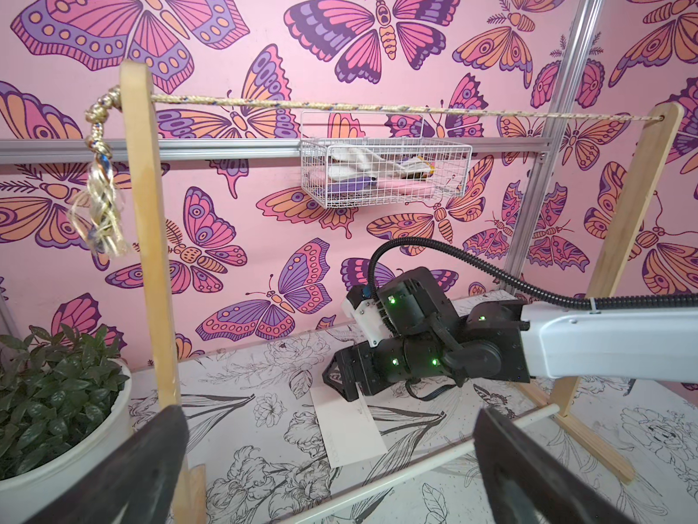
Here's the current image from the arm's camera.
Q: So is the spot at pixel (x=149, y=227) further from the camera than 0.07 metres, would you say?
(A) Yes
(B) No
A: A
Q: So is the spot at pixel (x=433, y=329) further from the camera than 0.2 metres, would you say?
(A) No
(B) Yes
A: B
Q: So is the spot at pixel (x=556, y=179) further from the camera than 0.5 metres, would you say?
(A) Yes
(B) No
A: A
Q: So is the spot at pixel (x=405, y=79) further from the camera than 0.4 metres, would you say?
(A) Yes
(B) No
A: A
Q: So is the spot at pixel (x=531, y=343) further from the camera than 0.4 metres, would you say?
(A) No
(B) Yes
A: A
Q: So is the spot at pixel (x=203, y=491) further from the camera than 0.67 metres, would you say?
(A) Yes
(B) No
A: B
